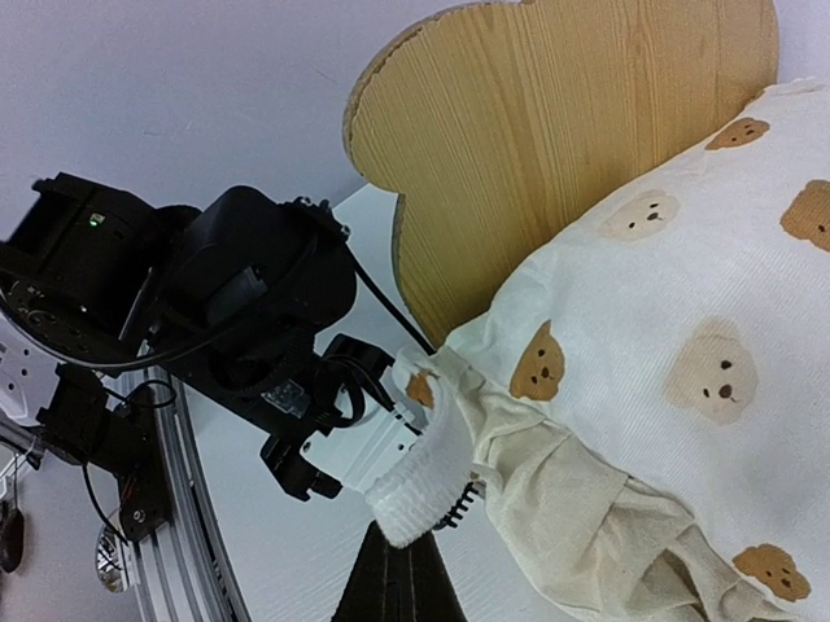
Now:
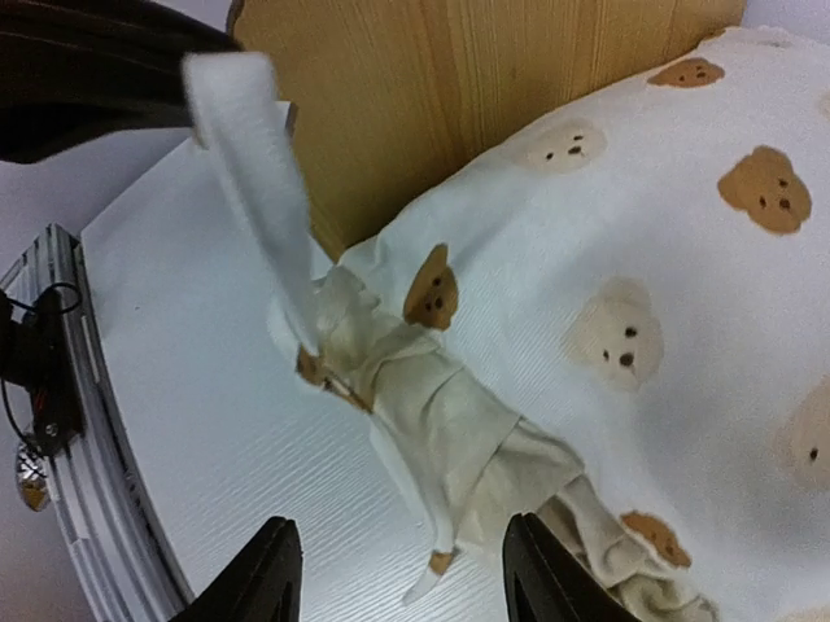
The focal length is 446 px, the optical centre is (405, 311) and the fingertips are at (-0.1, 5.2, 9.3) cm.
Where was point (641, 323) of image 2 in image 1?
[734, 355]
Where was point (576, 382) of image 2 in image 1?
[680, 425]
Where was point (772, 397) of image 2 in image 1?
out of view
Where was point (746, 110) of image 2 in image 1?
[794, 153]
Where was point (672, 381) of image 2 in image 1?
[771, 406]
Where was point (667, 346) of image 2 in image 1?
[760, 373]
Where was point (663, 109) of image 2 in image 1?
[722, 168]
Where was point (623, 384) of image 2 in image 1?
[724, 417]
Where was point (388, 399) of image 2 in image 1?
[498, 475]
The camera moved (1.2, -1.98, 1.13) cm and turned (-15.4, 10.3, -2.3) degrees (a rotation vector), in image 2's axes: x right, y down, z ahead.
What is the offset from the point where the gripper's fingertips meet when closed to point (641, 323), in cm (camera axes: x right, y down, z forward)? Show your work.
In image 1: (734, 355)
Lens distortion: too large to triangulate
Depth ≈ 12.8 cm
Right of the camera ≈ 7.5 cm
Down from the camera ≈ 0.4 cm
Offset = (right, down, depth) - fingertips = (7.5, 0.4, 12.8) - (-0.1, 5.2, 9.3) = (7.6, -4.8, 3.5) cm
Between the fingers? no
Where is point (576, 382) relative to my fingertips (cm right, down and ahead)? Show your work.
In image 1: (680, 425)
Lens distortion: too large to triangulate
Depth ≈ 14.7 cm
Right of the camera ≈ 6.0 cm
Down from the camera ≈ 2.5 cm
Offset = (right, down, depth) - fingertips = (6.0, 2.5, 14.7) - (-0.1, 5.2, 9.3) = (6.1, -2.7, 5.4) cm
Between the fingers? no
